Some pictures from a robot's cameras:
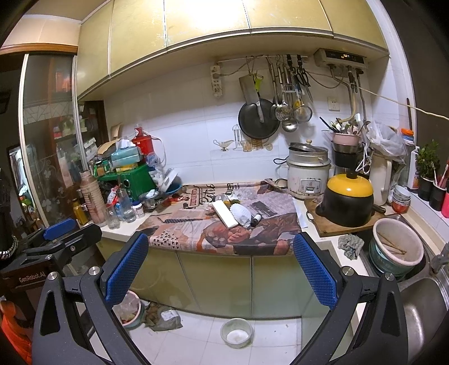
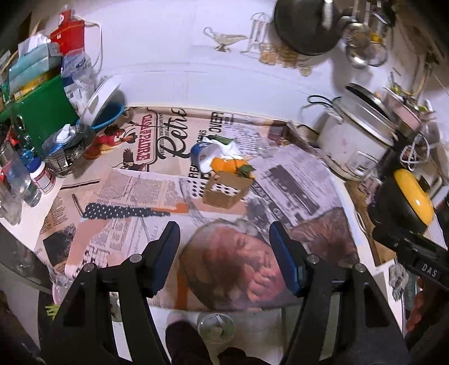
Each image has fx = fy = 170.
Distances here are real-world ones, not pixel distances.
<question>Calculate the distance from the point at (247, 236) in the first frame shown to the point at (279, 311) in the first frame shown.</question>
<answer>63 centimetres.</answer>
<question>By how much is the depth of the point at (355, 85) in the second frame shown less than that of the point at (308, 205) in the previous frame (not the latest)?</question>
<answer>42 centimetres.</answer>
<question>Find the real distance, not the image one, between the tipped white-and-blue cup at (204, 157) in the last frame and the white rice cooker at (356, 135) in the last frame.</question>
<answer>43 centimetres.</answer>
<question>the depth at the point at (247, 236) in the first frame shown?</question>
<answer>65 centimetres.</answer>
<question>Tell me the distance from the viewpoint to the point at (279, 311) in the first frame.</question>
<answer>79 centimetres.</answer>
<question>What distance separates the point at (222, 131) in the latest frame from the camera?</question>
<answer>54 centimetres.</answer>
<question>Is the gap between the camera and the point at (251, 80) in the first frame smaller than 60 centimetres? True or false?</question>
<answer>False.</answer>
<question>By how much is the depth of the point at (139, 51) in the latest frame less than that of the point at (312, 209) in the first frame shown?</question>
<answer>33 centimetres.</answer>
